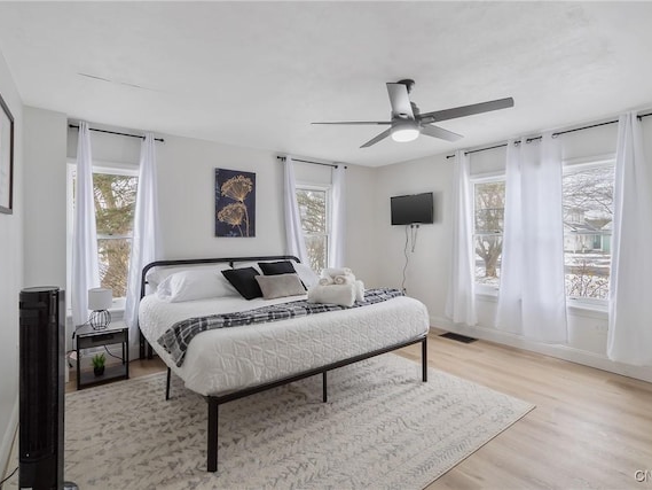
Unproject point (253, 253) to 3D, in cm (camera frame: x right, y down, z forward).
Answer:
(-99, 11, 477)

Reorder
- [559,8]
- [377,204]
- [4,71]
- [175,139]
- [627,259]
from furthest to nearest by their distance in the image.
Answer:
[377,204] → [175,139] → [627,259] → [4,71] → [559,8]

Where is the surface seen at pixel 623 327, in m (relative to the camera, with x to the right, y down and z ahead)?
(2.85, 0.79, 3.49)

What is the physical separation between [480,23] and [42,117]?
12.3 ft

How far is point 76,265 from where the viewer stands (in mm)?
3441

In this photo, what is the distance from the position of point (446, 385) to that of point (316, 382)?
3.97 ft

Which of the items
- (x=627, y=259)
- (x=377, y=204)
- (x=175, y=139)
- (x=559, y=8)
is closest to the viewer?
(x=559, y=8)

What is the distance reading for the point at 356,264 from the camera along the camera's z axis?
599cm

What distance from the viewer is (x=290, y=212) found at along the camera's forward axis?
16.3 ft

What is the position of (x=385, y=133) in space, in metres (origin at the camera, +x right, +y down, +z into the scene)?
(0.49, -0.92, 2.95)

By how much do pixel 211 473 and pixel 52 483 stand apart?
78 centimetres

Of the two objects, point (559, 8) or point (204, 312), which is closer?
point (559, 8)

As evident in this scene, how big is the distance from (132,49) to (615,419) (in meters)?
4.34

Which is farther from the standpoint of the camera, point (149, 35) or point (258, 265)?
point (258, 265)

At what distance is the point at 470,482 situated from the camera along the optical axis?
2048mm

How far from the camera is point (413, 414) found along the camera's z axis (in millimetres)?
2776

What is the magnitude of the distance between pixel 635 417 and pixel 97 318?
486 cm

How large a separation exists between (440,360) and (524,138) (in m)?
2.78

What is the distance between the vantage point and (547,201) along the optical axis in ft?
13.4

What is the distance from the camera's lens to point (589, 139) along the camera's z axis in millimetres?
3869

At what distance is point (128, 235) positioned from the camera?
12.8 feet

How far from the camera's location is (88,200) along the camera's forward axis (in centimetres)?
353
